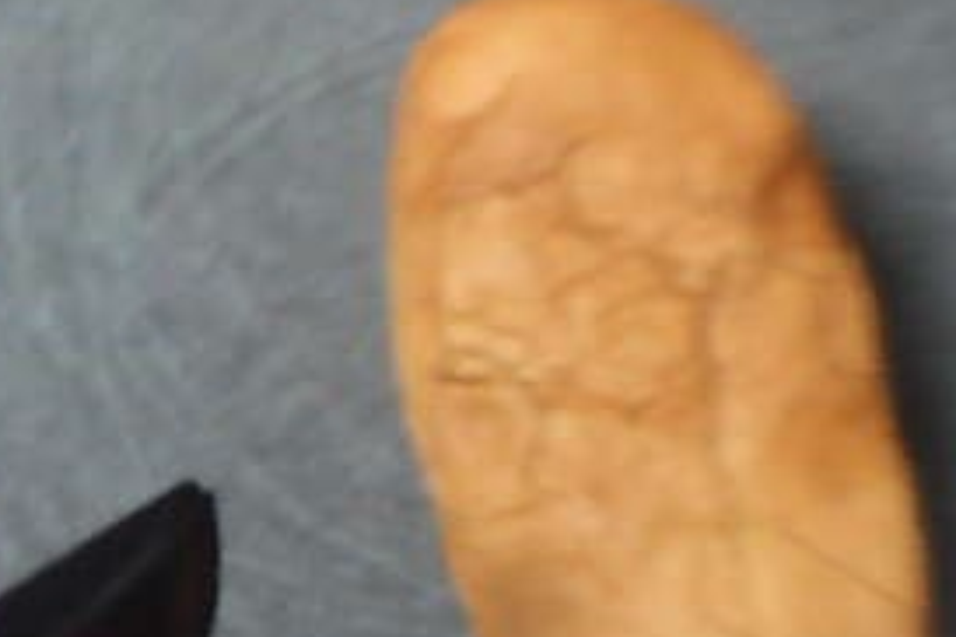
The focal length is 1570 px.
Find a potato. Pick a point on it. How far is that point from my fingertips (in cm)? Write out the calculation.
Where the fingertips would meet: pixel (663, 531), depth ≈ 12.3 cm
Potato: pixel (660, 407), depth ≈ 15.5 cm
Forward = object depth − fingertip depth = 15.5 − 12.3 = 3.2 cm
Right of the fingertips ≈ 0.0 cm
Down from the fingertips ≈ -0.5 cm
Total distance = √(forward² + right² + down²) = √(3.2² + 0.0² + (-0.5)²) = 3.2 cm
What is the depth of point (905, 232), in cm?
20.5
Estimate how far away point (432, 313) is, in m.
0.161
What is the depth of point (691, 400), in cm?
15.5
